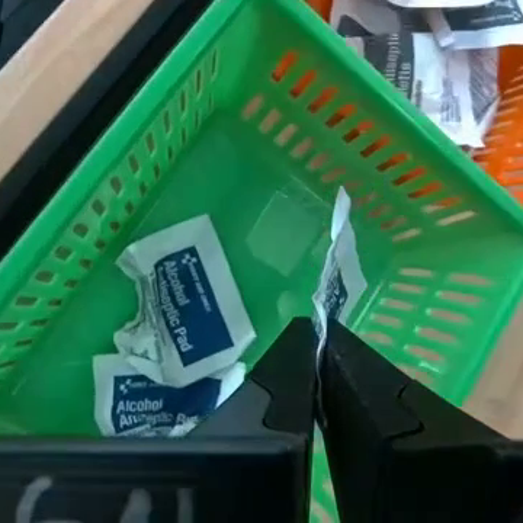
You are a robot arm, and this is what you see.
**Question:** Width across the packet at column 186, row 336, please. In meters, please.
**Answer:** 0.039 m

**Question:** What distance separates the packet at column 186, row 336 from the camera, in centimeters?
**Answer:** 15.1 cm

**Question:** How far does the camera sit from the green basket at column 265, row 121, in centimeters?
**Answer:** 15.7 cm

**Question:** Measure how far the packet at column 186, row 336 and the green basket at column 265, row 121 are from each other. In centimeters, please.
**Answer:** 7.5 cm

